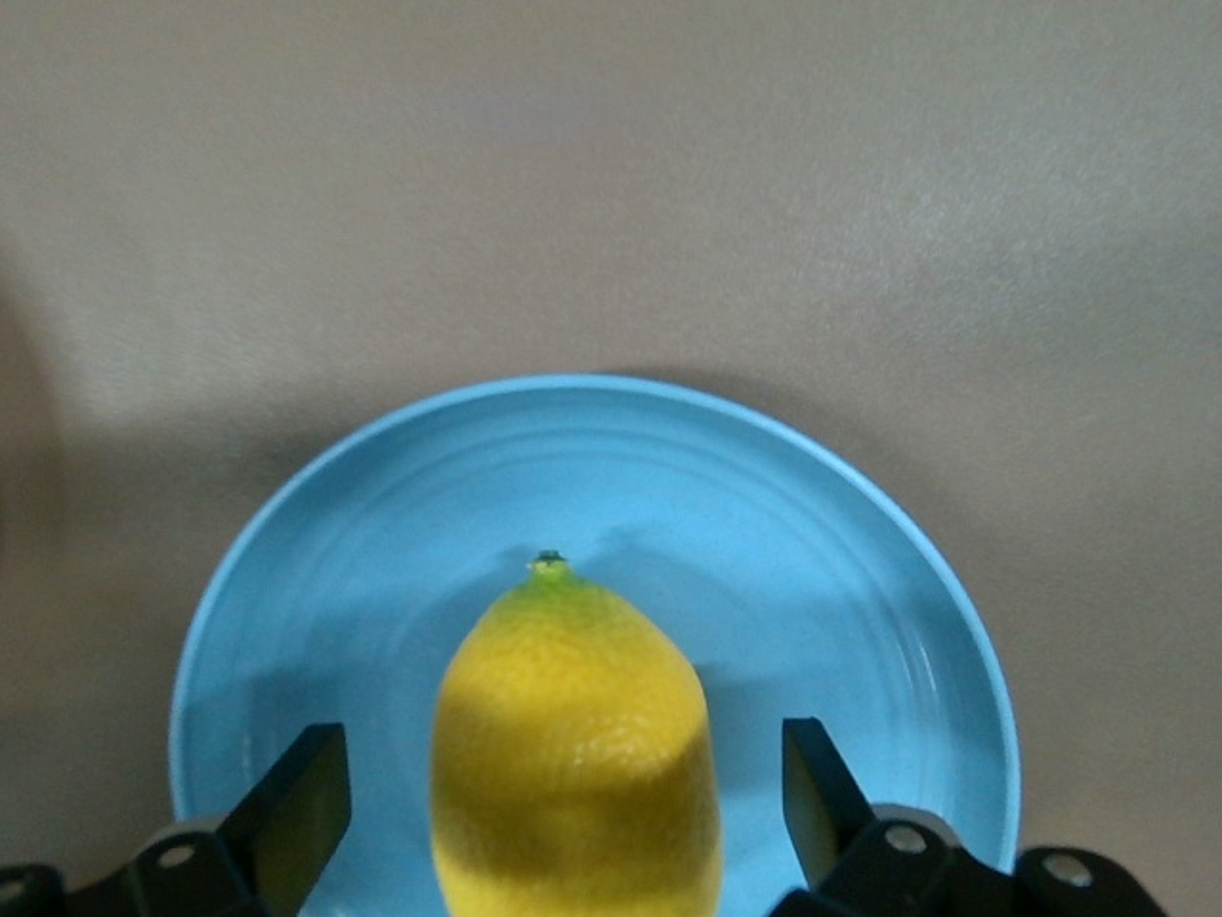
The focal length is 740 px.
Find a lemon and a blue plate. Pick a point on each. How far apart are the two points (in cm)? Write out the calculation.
Lemon: at (573, 746), depth ≈ 13.3 cm
Blue plate: at (821, 574), depth ≈ 17.2 cm
Offset across the image ≈ 6.1 cm
Depth offset = 17.2 − 13.3 = 3.9 cm
Distance = √(offset across the image² + depth offset²) = √(6.1² + 3.9²) = 7.2 cm
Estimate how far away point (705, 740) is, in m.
0.149
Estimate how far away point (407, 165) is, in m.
0.179
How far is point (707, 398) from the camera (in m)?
0.154
